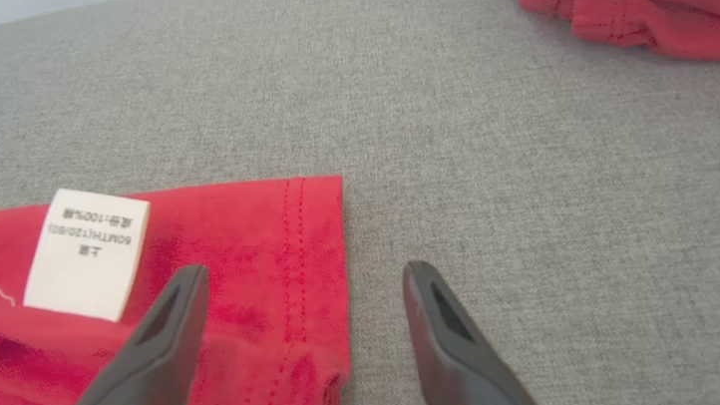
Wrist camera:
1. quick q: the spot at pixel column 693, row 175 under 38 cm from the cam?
Yes
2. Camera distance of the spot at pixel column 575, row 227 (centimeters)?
15.8 cm
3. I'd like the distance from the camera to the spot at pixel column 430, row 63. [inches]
8.9 in
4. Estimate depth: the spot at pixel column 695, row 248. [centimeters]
15.0 cm
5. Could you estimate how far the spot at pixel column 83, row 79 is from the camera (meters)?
0.258 m
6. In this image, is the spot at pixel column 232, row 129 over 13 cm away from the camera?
Yes
